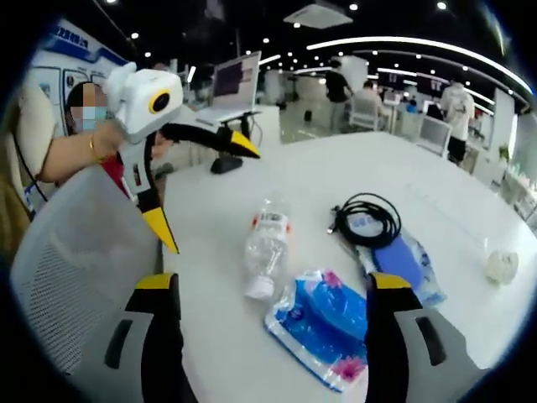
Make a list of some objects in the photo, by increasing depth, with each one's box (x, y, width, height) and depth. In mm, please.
- blue plastic package: [264, 271, 103, 121], 142 mm
- blue plastic package: [372, 235, 52, 55], 203 mm
- clear plastic bottle: [245, 195, 45, 105], 215 mm
- coiled black cable: [328, 192, 73, 57], 247 mm
- laptop: [198, 51, 63, 71], 621 mm
- laptop: [383, 91, 18, 15], 2426 mm
- gray mesh chair: [349, 97, 30, 34], 2461 mm

